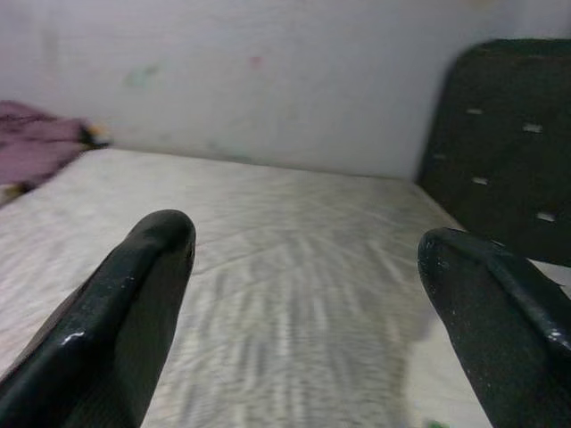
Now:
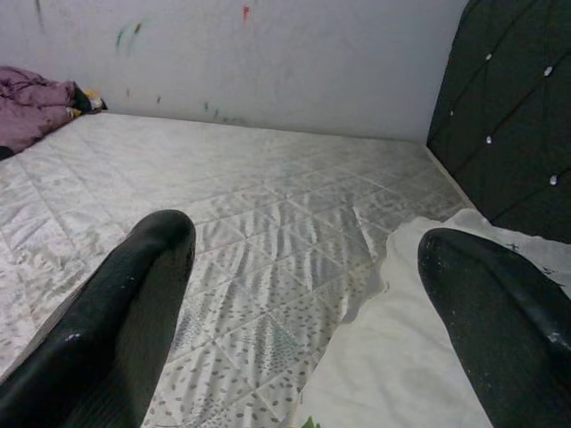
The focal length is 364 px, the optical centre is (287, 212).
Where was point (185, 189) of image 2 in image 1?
[214, 224]
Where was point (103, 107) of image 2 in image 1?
[111, 143]
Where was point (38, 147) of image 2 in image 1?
[56, 183]
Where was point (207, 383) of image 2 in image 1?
[297, 402]
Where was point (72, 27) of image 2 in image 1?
[84, 67]
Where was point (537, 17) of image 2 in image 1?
[517, 84]
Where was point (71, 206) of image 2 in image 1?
[111, 241]
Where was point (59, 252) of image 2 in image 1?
hidden
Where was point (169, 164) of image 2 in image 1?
[192, 200]
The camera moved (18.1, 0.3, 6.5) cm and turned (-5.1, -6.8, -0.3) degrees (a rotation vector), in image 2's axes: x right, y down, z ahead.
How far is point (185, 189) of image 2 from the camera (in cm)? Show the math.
In image 1: (214, 224)
Lens distortion: small
Corrected for the turn = (214, 224) rotated by (5.1, 6.8, 0.3) degrees = (258, 191)
Disparity in x = 258 - 185 = 73 px
Pixels from centre = 258 - 287 = -29 px
Depth = (focal length * move right - pixels from centre * move ahead) / disparity = (364 * 18.1 - (-29) * 6.5) / 73 = (6588.4 - (-188.5)) / 73 = 6776.9 / 73 = 92.8 cm
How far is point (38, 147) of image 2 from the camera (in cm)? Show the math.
In image 1: (56, 183)
Lens distortion: small
Corrected for the turn = (56, 183) rotated by (5.1, 6.8, 0.3) degrees = (111, 152)
Disparity in x = 111 - 38 = 73 px
Pixels from centre = 111 - 287 = -176 px
Depth = (focal length * move right - pixels from centre * move ahead) / disparity = (364 * 18.1 - (-176) * 6.5) / 73 = (6588.4 - (-1144)) / 73 = 7732.4 / 73 = 105.9 cm
